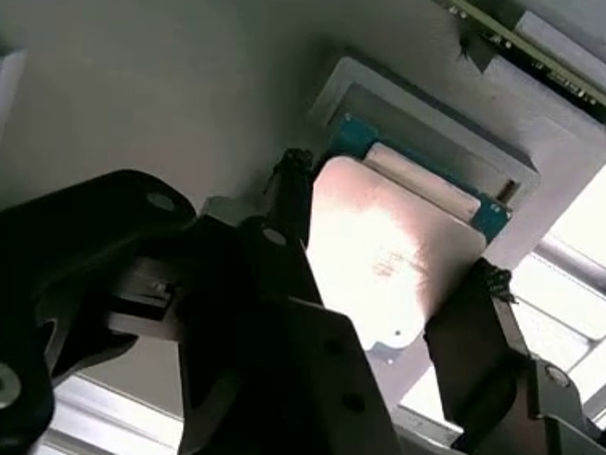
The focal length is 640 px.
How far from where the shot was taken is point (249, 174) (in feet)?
0.574

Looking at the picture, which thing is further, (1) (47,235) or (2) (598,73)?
(2) (598,73)

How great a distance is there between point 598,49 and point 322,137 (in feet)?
0.228

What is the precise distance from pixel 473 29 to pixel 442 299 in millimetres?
63

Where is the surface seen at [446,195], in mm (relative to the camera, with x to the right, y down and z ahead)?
(32, -7, 140)

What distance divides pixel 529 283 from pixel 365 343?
6.6cm

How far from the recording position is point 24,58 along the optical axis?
0.544 ft

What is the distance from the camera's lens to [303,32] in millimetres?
157

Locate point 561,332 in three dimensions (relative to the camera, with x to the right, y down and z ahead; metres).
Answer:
(0.084, 0.034, 0.200)

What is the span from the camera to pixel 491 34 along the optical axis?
5.48 inches

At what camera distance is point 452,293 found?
0.488 feet

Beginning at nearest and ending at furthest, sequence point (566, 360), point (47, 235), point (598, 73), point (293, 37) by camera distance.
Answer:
point (47, 235), point (598, 73), point (293, 37), point (566, 360)

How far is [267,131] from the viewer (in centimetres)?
16.9

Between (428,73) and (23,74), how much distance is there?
3.99 inches

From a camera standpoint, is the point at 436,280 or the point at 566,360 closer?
the point at 436,280

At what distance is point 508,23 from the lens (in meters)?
0.147

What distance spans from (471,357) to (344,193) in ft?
0.145

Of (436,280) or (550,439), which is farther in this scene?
(436,280)

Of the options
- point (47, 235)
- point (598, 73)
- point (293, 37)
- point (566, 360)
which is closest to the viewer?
point (47, 235)

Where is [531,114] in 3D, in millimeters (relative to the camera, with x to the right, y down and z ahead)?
(57, -28, 160)

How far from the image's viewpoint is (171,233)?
0.106 metres

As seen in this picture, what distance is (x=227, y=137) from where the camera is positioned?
17.1 centimetres

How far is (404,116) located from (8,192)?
0.112 meters
